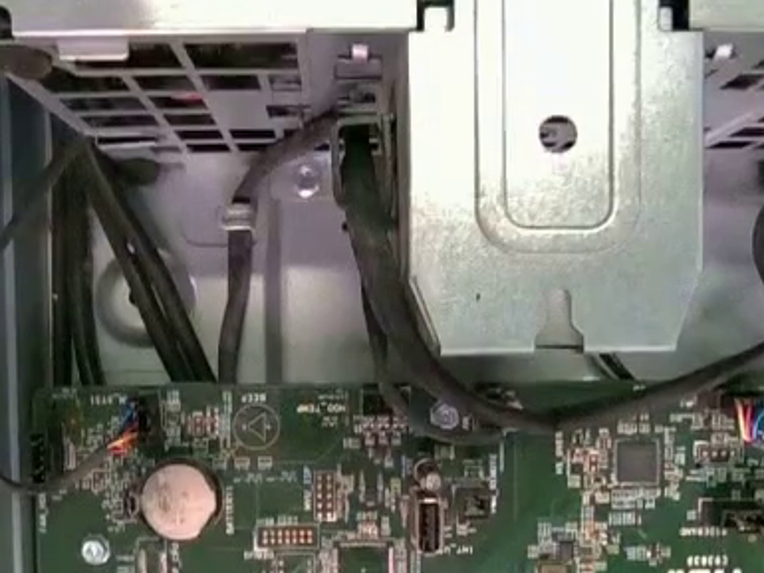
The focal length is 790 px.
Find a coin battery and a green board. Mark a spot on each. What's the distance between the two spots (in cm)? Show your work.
Coin battery: at (183, 500), depth ~ 20.6 cm
Green board: at (306, 566), depth ~ 21.3 cm
Offset in the image plane ~ 3.7 cm
Depth offset = 21.3 - 20.6 = 0.7 cm
Total distance = sqrt(offset in the image plane**2 + depth offset**2) = sqrt(3.7**2 + 0.7**2) = 3.8 cm
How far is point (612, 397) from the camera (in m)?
0.21
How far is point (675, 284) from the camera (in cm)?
12.8
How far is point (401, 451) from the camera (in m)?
0.21
